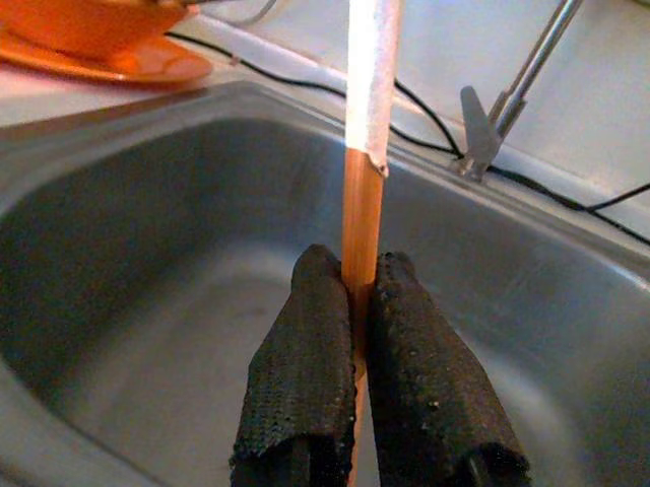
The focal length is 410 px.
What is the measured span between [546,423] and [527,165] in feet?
0.89

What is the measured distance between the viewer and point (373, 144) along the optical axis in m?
0.07

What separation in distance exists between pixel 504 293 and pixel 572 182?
0.16 metres

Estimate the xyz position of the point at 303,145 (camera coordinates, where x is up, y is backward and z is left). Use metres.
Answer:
(0.091, -0.397, 0.021)

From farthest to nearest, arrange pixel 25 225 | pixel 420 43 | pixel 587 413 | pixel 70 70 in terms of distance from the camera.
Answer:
pixel 420 43
pixel 587 413
pixel 70 70
pixel 25 225

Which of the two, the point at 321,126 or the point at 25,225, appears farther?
the point at 321,126

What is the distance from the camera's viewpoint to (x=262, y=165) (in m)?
0.39

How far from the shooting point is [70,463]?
0.10m

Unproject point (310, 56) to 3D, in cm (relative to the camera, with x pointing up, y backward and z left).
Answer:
(21.3, -47.2, 1.6)

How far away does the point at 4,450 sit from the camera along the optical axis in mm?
92

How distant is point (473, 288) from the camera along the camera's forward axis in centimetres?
42.0

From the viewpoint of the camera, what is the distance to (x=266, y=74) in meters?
0.47

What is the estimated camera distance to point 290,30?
0.47 m

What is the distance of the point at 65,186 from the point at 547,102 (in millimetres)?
446

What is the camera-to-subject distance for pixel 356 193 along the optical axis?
75 mm

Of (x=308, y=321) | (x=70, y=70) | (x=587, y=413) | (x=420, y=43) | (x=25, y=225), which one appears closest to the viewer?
(x=308, y=321)

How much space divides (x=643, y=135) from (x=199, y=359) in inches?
19.24

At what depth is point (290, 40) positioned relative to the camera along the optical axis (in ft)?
1.54

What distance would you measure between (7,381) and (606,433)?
436mm

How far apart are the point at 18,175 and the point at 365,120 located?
17.6 cm

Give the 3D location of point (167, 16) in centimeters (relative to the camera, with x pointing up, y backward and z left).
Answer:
(16.6, -30.1, 11.7)

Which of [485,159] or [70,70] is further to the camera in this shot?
[485,159]

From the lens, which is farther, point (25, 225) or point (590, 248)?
point (590, 248)
